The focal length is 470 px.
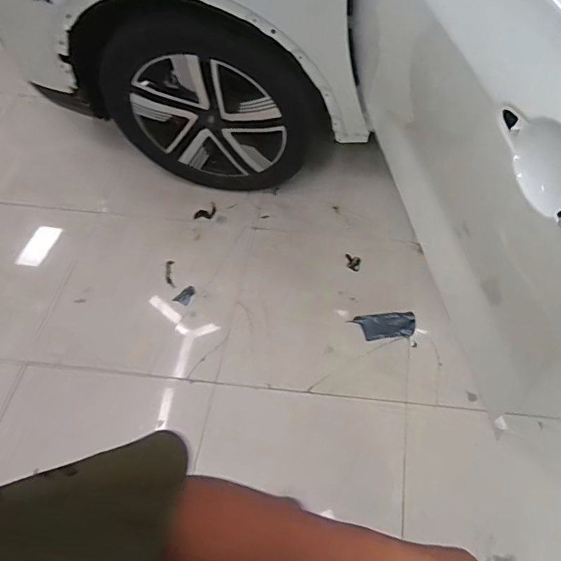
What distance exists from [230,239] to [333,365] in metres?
0.629

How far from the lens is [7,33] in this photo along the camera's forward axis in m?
1.510

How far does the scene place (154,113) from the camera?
170.0 centimetres

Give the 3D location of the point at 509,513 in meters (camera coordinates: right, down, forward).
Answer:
(0.638, 0.645, 1.238)

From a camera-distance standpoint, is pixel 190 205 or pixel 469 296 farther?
pixel 190 205

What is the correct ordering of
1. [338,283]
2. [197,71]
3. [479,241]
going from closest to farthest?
[479,241] → [197,71] → [338,283]

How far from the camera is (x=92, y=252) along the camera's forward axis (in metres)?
1.890

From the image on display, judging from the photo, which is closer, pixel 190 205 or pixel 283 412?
pixel 283 412

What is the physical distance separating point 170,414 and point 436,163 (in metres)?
1.108

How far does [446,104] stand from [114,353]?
1318mm

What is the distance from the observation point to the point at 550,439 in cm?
127.1

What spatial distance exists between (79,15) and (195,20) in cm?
32.2

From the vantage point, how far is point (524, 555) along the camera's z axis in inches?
47.04

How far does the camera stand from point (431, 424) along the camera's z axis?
1385 millimetres

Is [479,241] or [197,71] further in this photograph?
[197,71]

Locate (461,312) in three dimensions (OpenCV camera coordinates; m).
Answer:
(0.579, 0.102, 1.417)

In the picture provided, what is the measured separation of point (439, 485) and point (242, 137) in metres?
1.312

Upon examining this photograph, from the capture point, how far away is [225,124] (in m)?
1.674

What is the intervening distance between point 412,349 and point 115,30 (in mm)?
1328

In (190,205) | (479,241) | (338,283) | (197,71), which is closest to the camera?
(479,241)

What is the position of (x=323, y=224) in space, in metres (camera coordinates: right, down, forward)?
(0.176, -0.217, 1.783)

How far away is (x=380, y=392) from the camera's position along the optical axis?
1.463 metres

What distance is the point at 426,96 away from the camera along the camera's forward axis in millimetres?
1236
